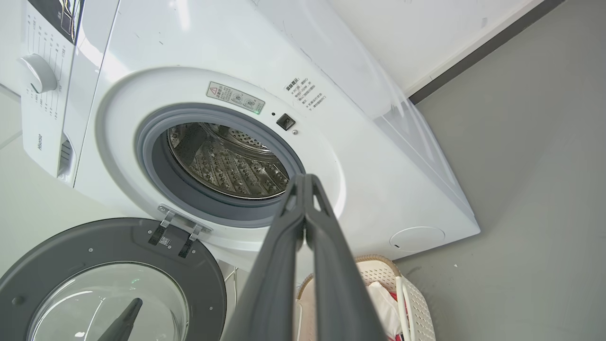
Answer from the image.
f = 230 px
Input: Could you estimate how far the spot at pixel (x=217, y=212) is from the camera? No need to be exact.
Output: 59 centimeters.
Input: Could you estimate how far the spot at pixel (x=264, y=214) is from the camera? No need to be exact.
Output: 58 centimeters.
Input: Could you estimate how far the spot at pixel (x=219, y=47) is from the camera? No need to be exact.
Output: 28 centimeters.
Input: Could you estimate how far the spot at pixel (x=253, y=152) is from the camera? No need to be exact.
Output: 92 centimeters.
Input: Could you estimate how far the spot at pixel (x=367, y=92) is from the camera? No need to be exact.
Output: 39 centimeters.
